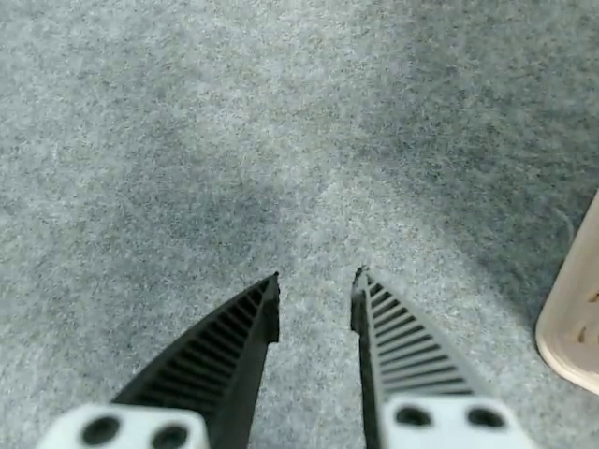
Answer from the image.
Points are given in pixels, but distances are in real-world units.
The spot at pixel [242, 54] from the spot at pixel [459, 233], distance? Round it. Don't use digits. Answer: six inches
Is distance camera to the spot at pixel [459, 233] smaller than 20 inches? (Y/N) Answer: Y
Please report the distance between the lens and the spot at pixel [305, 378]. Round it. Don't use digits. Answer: seven inches
